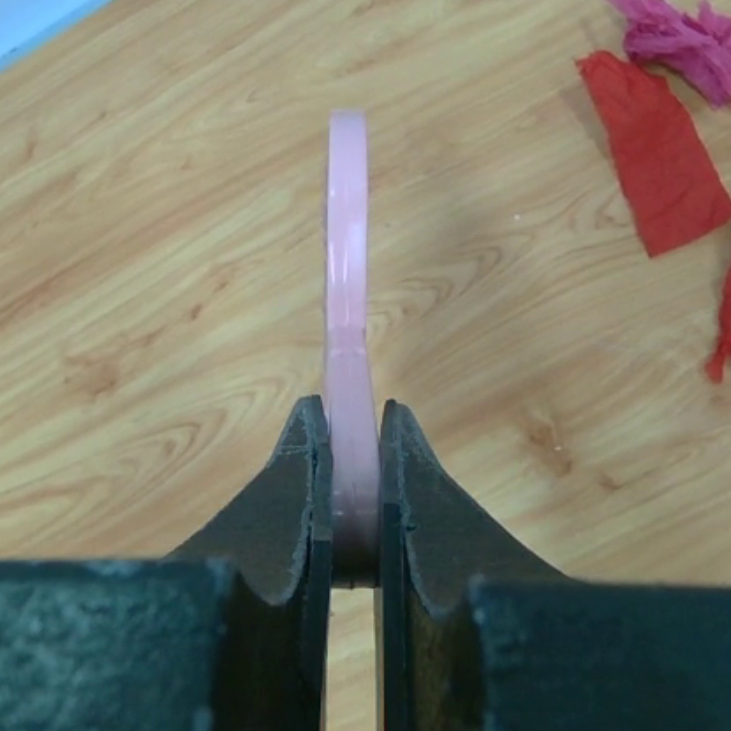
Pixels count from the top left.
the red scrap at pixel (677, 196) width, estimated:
0.04 m
